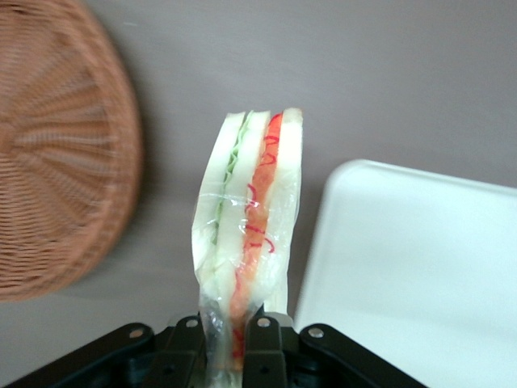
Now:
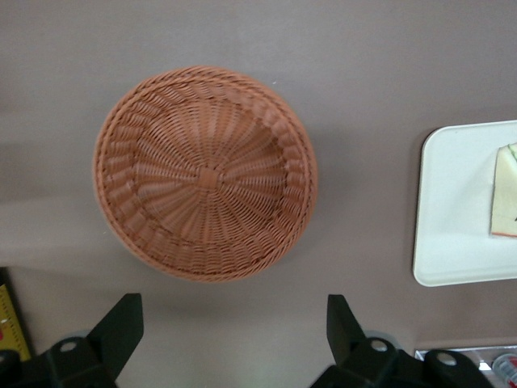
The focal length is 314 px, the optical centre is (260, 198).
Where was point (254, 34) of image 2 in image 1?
out of view
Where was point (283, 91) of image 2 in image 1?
[135, 42]
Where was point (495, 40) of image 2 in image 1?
[452, 56]
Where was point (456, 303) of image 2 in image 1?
out of view
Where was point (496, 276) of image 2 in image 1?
out of view
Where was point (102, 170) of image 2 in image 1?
out of view
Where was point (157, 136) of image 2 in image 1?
out of view
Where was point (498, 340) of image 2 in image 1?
out of view
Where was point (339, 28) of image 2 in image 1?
out of view
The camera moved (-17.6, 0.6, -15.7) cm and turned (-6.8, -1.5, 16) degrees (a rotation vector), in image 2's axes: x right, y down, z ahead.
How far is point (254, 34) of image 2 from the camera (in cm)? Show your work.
Same point in image 1: out of view, so can't triangulate
Depth by eye ≈ 40.3 cm
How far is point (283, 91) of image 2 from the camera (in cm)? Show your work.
Same point in image 1: (135, 42)
Lens distortion: small
With the camera's turn undone = (135, 42) rotated by (6.8, 1.5, -16) degrees = (92, 38)
Parallax in x = 92 - 283 = -191 px
Pixels from centre = 92 - 260 = -168 px
Depth = (focal length · move right - pixels from centre · move ahead) / parallax = (314 · (-17.6) - (-168) · (-15.7)) / (-191) = (-5526.4 - 2637.6) / (-191) = -8164 / (-191) = 42.7 cm
